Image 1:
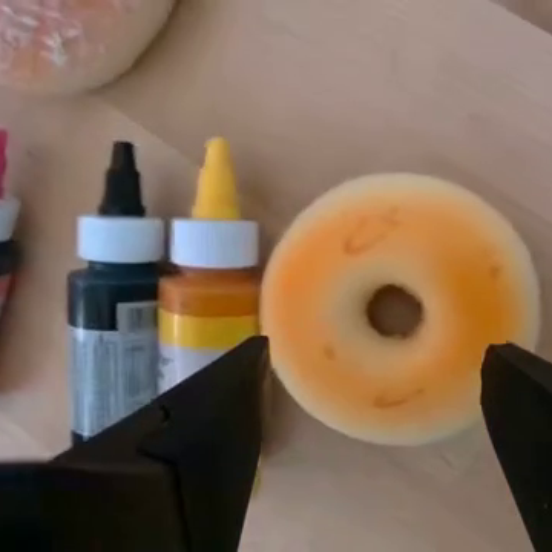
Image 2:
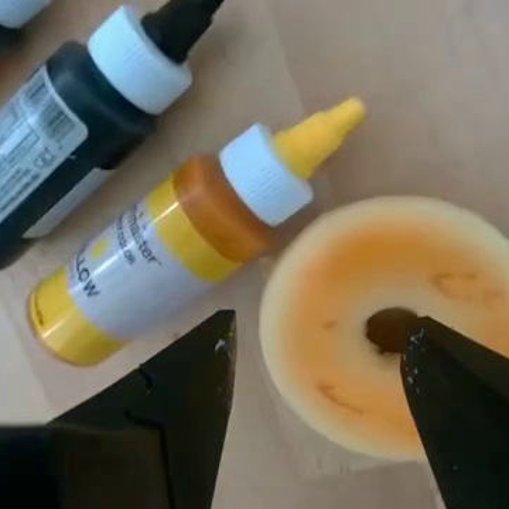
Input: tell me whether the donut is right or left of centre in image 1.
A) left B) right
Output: B) right
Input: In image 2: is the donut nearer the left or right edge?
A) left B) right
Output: B) right
